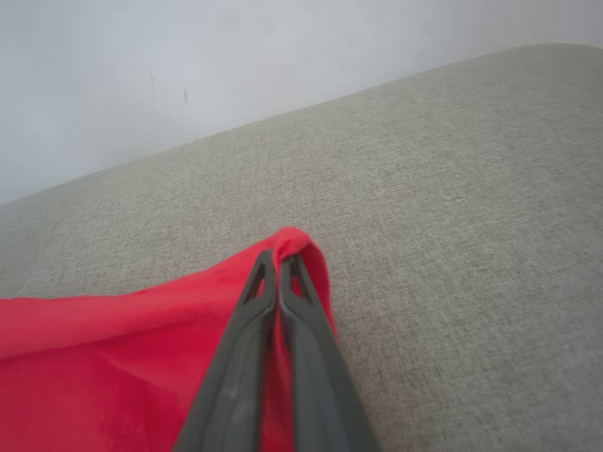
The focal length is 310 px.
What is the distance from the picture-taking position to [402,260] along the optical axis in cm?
14.8

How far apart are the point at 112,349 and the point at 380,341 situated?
4.67 inches

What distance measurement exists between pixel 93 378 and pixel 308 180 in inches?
6.10

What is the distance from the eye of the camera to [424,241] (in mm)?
154

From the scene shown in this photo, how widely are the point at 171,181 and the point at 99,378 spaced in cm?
14.7

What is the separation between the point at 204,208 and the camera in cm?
20.2

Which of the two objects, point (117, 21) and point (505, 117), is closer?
point (505, 117)

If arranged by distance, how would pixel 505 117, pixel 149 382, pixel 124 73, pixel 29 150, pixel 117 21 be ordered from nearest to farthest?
pixel 149 382 < pixel 505 117 < pixel 117 21 < pixel 124 73 < pixel 29 150

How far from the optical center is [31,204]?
259mm

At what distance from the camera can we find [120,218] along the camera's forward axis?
0.698 feet

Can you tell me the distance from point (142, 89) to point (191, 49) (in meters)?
0.086

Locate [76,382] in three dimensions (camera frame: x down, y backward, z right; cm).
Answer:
(7.1, -13.1, -10.1)

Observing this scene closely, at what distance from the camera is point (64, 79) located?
1.209 ft

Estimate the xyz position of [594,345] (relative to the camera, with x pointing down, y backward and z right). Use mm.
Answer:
(44, -113, 108)

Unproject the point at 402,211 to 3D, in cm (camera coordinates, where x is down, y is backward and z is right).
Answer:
(-0.8, -16.9, 5.5)

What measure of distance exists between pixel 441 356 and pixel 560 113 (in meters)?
0.193

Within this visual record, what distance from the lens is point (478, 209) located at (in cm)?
16.1

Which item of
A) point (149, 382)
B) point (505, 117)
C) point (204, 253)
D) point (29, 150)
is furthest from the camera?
point (29, 150)

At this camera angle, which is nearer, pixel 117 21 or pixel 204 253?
pixel 204 253

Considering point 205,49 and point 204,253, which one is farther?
point 205,49

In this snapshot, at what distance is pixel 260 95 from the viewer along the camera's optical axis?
42.1 cm

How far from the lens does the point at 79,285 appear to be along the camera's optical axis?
6.84 inches

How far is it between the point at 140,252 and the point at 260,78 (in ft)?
1.022
